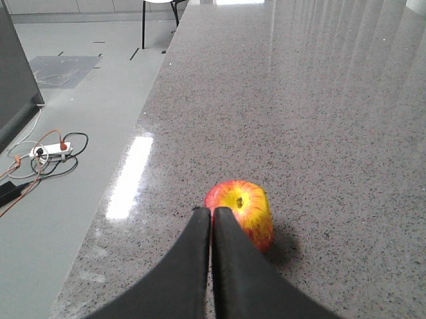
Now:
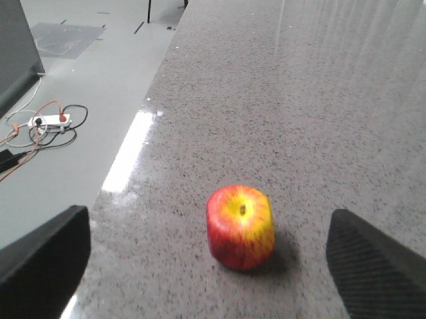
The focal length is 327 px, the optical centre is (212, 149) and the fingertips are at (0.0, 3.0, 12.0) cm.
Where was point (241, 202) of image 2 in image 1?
[238, 195]
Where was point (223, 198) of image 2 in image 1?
[220, 192]
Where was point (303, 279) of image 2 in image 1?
[305, 267]
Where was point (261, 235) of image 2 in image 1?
[258, 224]
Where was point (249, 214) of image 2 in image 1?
[246, 205]
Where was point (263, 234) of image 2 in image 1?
[260, 223]
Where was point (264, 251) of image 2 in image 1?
[263, 240]
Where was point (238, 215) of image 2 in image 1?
[235, 207]
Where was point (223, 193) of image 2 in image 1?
[220, 188]
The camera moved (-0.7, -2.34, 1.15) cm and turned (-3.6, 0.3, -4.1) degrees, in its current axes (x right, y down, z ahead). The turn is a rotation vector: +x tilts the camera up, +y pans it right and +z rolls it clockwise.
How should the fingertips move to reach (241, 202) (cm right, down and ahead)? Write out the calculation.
Same point in image 1: (238, 195)
Lens distortion: small
Without the rotation = (238, 195) rotated by (3.6, -0.3, 4.1) degrees = (234, 176)
Shift in y = 176 - 202 = -26 px
Pixels from centre = 176 - 149 = 27 px
Depth = (focal length · move down - pixels from centre · move ahead) / shift = (327 · (-2.34) - 27 · 1.15) / (-26) = (-765.18 - 31.05) / (-26) = -796.23 / (-26) = 30.6 cm
Right of the camera = (x - centre x) · depth / focal length = (241 - 212) · 30.6 / 327 = 2.7 cm
Down from the camera = (y - centre y) · depth / focal length = (202 - 149) · 30.6 / 327 = 5.0 cm
Offset = (right, down, depth) - fingertips = (2.7, 5.0, 30.6) - (0.0, 3.0, 12.0) = (2.7, 2.0, 18.6) cm
If I closed now, would that point be between the fingertips? no
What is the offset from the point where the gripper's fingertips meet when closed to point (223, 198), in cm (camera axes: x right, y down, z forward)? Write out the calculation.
Same point in image 1: (220, 192)
Lens distortion: small
Without the rotation = (220, 192) rotated by (3.6, -0.3, 4.1) degrees = (216, 172)
Shift in y = 172 - 198 = -26 px
Pixels from centre = 172 - 149 = 23 px
Depth = (focal length · move down - pixels from centre · move ahead) / shift = (327 · (-2.34) - 23 · 1.15) / (-26) = (-765.18 - 26.45) / (-26) = -791.63 / (-26) = 30.4 cm
Right of the camera = (x - centre x) · depth / focal length = (223 - 212) · 30.4 / 327 = 1.0 cm
Down from the camera = (y - centre y) · depth / focal length = (198 - 149) · 30.4 / 327 = 4.6 cm
Offset = (right, down, depth) - fingertips = (1.0, 4.6, 30.4) - (0.0, 3.0, 12.0) = (1.0, 1.6, 18.4) cm
If I closed now, would that point be between the fingertips? no
